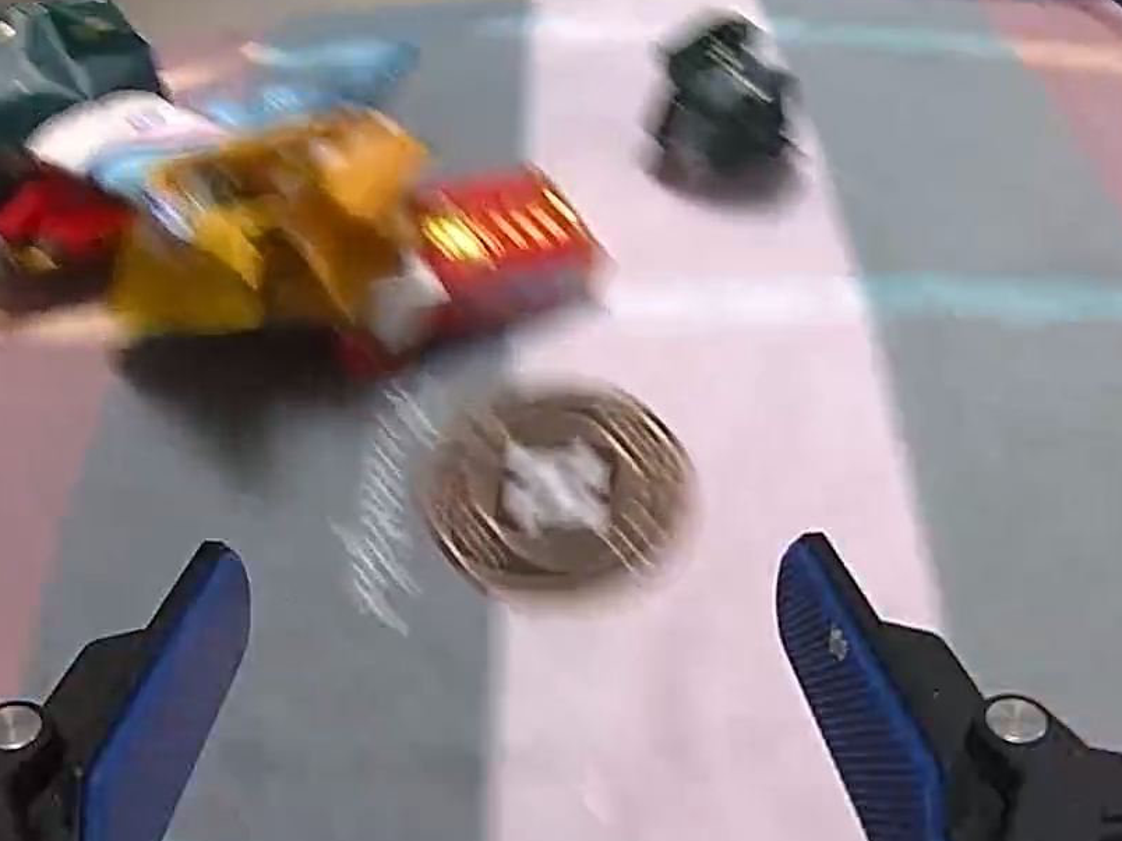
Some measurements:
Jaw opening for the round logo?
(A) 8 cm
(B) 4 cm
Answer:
(A)
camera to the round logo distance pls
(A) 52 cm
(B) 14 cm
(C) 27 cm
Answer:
(C)
